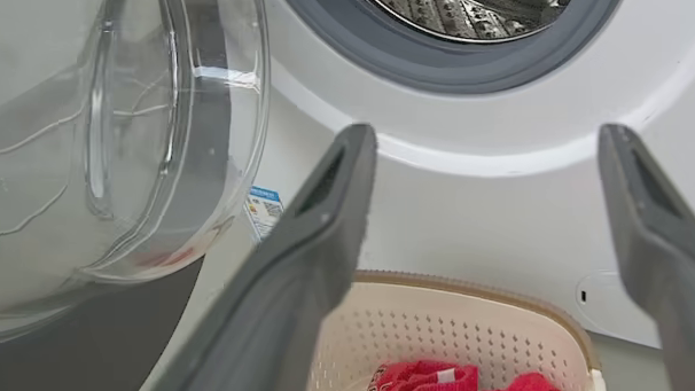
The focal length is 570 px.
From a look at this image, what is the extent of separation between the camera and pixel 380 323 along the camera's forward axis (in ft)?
2.047

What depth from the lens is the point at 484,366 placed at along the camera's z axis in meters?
0.601

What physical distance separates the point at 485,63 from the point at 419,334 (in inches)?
11.64

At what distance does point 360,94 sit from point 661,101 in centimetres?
28.8

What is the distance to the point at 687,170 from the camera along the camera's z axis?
408 mm

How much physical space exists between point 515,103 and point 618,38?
11.3cm

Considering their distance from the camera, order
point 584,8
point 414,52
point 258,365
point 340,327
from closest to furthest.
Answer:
1. point 258,365
2. point 584,8
3. point 414,52
4. point 340,327

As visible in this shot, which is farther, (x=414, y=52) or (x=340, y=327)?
(x=340, y=327)

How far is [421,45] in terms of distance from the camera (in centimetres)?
53.7

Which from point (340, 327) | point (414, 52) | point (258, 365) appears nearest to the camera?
point (258, 365)

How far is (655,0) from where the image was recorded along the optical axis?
0.353 m

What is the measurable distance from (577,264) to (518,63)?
0.223m

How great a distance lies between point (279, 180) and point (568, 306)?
0.356 m

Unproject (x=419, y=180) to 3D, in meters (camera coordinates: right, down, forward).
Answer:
(0.071, -0.015, 0.581)

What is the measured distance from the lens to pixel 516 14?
2.556 feet

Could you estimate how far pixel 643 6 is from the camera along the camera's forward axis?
0.360 meters

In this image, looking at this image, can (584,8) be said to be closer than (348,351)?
Yes

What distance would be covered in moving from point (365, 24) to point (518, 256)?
0.930ft

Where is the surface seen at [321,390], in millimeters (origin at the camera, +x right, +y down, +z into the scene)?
(-23, 195, 630)

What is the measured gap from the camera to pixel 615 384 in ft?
1.949

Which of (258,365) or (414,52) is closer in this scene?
(258,365)

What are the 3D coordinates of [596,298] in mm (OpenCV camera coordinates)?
(253, 109, 566)

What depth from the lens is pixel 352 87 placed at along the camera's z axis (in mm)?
568
